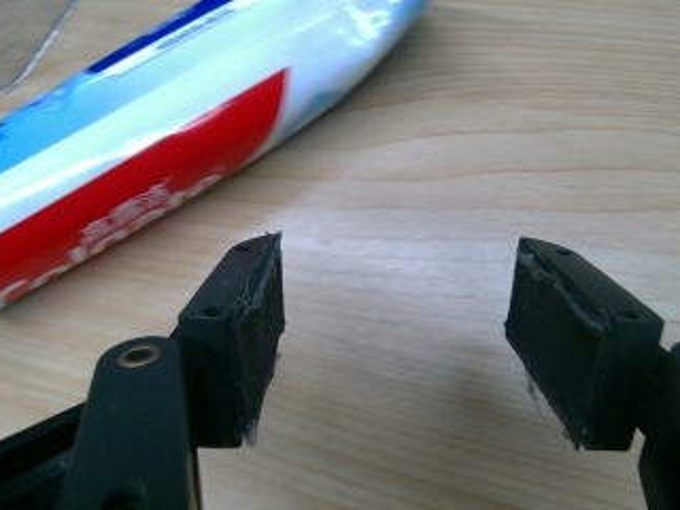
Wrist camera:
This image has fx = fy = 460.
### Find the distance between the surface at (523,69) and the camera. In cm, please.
16.1 cm

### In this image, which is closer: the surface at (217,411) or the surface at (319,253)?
the surface at (217,411)

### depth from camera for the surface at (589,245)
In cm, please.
13.3 cm

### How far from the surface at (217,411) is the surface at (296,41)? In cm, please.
10.1 cm

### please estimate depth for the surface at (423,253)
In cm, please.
13.6 cm

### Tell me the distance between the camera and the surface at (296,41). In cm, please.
12.9 cm

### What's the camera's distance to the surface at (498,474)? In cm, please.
11.1 cm

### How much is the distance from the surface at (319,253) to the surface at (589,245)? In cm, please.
8.0 cm

